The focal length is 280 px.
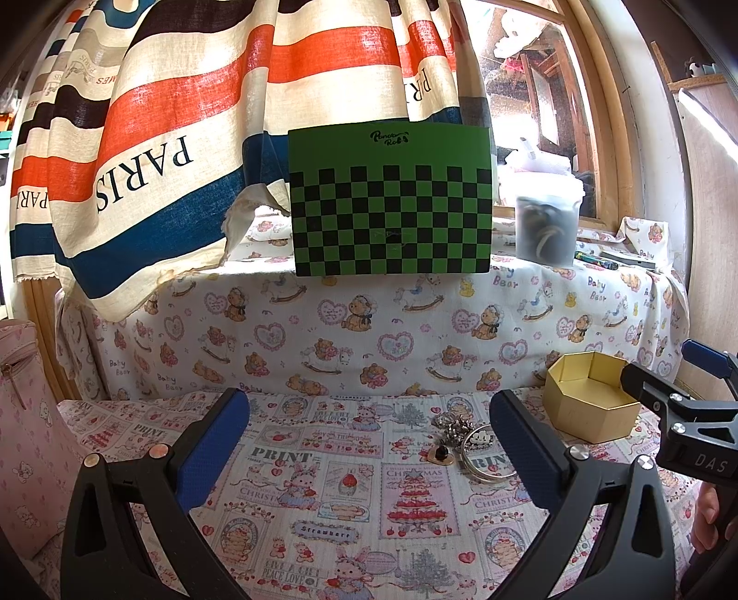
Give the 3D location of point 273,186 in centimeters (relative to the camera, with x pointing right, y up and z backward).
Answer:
(-9.4, 12.3, -25.6)

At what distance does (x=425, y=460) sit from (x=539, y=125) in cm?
90.8

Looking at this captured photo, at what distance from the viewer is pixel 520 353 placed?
281mm

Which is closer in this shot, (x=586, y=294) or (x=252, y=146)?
(x=252, y=146)

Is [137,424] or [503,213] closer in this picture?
[137,424]

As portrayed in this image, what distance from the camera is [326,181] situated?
0.705 ft

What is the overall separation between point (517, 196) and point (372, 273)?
0.652 ft

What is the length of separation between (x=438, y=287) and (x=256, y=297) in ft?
0.596

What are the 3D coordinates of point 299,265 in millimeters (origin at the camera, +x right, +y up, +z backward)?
(-60, 37, -242)

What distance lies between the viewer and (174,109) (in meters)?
0.189

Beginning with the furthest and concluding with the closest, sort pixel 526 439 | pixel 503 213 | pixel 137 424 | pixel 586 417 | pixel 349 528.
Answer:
pixel 503 213 → pixel 137 424 → pixel 586 417 → pixel 349 528 → pixel 526 439

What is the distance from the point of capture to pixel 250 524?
141 mm

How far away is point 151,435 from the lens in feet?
0.716

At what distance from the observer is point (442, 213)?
0.723 ft

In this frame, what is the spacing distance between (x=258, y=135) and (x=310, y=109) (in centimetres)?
11.5

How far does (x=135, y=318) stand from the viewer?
0.289 metres

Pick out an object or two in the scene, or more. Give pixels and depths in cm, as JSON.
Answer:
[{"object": "printed cloth", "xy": [322, 480], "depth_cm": 18.6}]

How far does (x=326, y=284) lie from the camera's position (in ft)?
0.877
